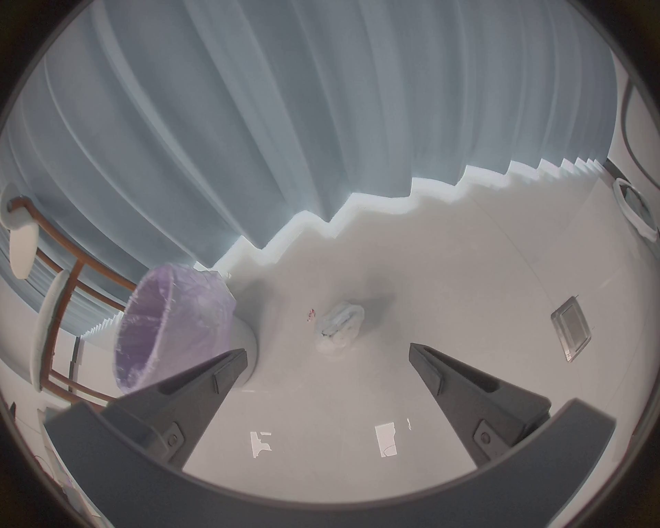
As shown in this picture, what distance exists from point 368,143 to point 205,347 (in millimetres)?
515

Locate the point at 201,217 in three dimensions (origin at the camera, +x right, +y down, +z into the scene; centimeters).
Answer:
(-38.0, -14.2, 45.3)

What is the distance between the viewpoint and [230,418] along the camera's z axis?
312 mm

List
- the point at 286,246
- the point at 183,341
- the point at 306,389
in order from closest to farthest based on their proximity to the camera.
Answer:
the point at 183,341 → the point at 306,389 → the point at 286,246

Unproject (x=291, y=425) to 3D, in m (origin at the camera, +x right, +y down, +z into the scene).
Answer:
(-0.078, 0.327, 0.283)

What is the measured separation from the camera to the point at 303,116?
293mm

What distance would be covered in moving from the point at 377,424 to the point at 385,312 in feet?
0.718

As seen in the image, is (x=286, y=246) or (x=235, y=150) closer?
(x=235, y=150)

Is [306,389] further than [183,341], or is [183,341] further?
[306,389]

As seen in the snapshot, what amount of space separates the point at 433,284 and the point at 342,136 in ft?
1.324

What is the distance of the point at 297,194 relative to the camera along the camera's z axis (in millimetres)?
483

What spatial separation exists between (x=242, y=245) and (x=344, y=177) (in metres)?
0.408

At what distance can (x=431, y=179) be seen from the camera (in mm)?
469

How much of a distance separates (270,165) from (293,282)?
1.017 feet

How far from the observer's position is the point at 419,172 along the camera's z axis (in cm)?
45.5

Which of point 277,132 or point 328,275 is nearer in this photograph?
point 277,132

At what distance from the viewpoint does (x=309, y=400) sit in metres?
0.303

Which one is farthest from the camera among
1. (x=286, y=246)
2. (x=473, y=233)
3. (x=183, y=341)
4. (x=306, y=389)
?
(x=286, y=246)

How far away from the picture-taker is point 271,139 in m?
0.344

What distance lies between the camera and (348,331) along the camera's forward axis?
295 millimetres

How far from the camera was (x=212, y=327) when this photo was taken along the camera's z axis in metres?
0.231

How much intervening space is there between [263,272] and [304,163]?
320mm

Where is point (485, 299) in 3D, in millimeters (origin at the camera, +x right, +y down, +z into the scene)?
(334, 73, 300)
